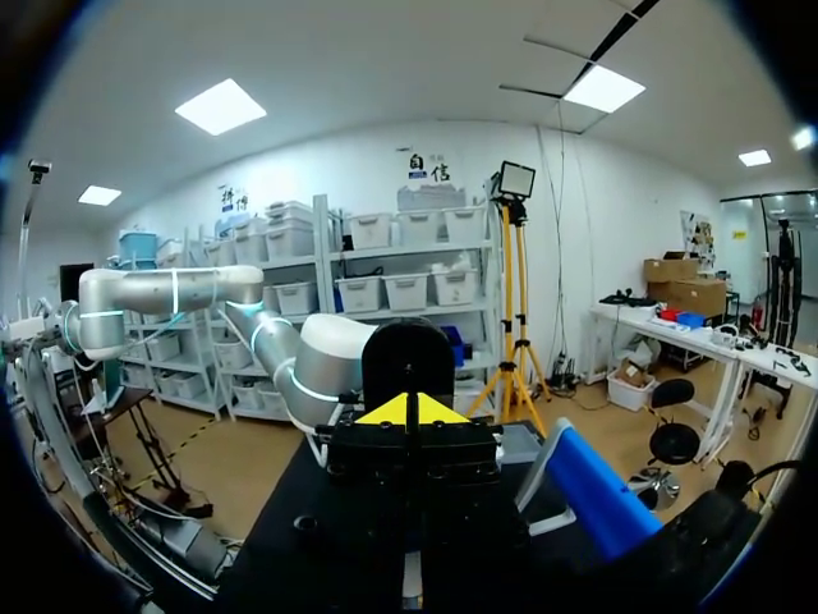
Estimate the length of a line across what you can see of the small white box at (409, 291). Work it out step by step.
Actual size ≈ 24.4 cm
Edge pixels: (387, 293), (426, 291)
Size in pixels = √((426 - 387)² + (293 - 291)²) = 39 px
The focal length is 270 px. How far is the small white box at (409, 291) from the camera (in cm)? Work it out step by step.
Distance from the camera = focal length × actual size / size in pixels = 270 × 24.4 / 39 = 168.9 cm
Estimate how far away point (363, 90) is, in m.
1.590
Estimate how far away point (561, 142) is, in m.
2.176
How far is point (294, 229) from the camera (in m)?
1.780
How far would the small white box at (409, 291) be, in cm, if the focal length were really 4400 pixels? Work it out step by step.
Distance from the camera = focal length × actual size / size in pixels = 4400 × 24.4 / 39 = 2752.8 cm
